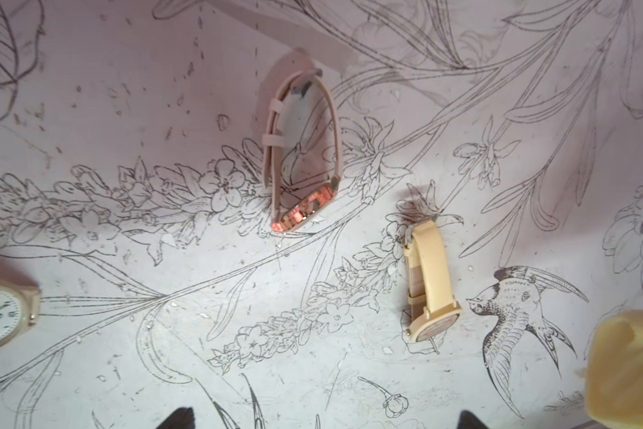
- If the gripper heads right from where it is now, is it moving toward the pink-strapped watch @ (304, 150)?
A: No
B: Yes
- A
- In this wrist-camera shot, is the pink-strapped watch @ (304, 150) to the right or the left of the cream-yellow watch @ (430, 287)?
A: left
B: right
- A
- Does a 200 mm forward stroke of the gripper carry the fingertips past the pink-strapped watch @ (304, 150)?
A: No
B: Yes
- B
